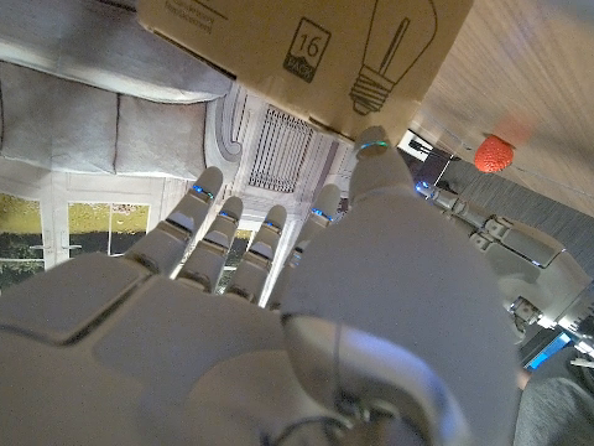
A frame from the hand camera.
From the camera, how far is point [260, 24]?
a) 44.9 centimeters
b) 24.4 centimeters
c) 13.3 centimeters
c
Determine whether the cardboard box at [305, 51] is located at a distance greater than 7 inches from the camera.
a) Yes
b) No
b
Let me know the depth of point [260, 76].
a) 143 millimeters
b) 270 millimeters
a
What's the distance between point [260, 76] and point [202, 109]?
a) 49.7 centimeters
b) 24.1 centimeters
a
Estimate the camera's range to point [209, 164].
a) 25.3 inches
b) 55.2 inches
a
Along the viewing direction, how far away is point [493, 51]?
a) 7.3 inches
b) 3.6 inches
a
